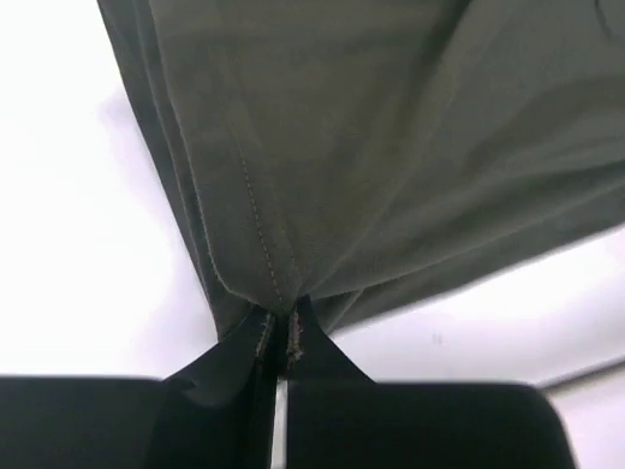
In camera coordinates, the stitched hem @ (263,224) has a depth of 24.4 cm.
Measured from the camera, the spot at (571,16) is 28.5 cm away.
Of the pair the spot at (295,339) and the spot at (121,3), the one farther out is the spot at (121,3).
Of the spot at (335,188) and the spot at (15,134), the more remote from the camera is the spot at (335,188).
